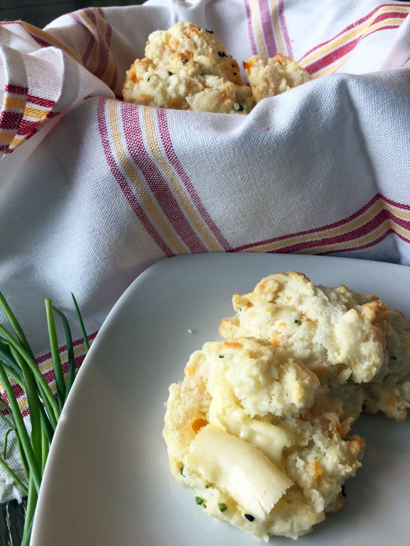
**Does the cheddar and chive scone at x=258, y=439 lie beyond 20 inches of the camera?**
No.

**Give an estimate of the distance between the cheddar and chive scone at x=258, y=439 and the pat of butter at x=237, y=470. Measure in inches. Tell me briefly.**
Somewhere around 0.5 inches.

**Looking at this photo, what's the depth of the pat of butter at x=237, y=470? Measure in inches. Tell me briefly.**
10.6 inches, roughly.

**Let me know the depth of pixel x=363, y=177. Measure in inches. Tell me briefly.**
Maybe 13.7 inches.

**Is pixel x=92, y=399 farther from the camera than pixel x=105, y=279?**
No.

